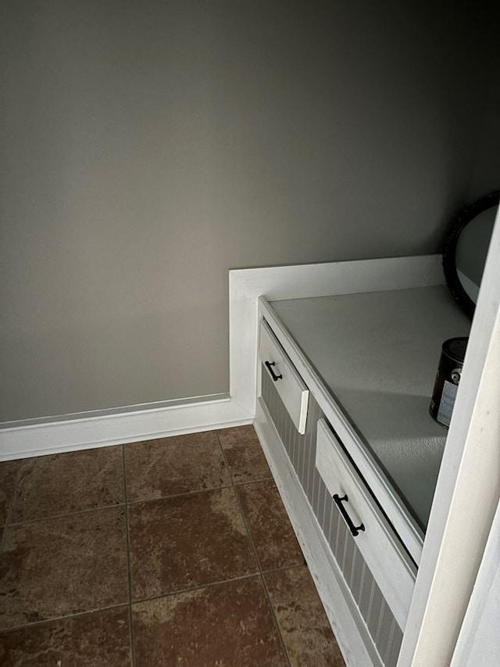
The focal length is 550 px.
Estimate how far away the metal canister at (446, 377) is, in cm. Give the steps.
Edge pixels: (456, 337), (438, 424)
True size ≈ 18.3 cm
Apparent size = sqrt((456 - 438)^2 + (424 - 337)^2) = 89 px
Depth = focal length * true size / apparent size = 550 * 18.3 / 89 = 113.1 cm
